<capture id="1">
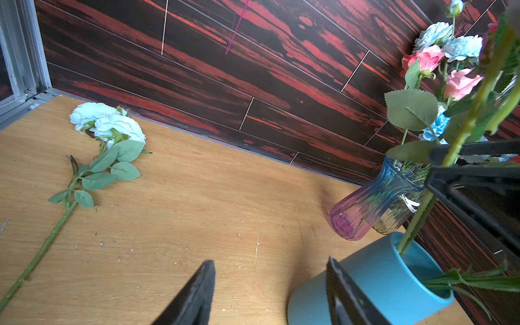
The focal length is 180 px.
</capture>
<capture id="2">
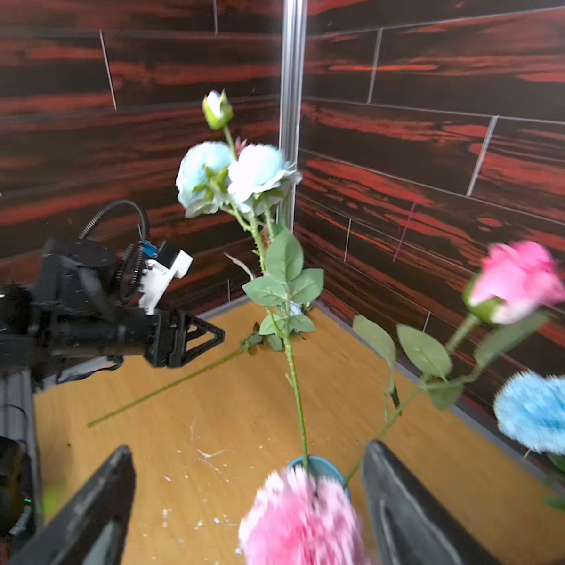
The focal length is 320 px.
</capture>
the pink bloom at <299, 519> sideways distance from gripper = 0.03 meters to the right
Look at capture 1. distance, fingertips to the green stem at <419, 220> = 0.18 meters
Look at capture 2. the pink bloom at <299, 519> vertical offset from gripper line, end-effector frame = 0.10 meters down
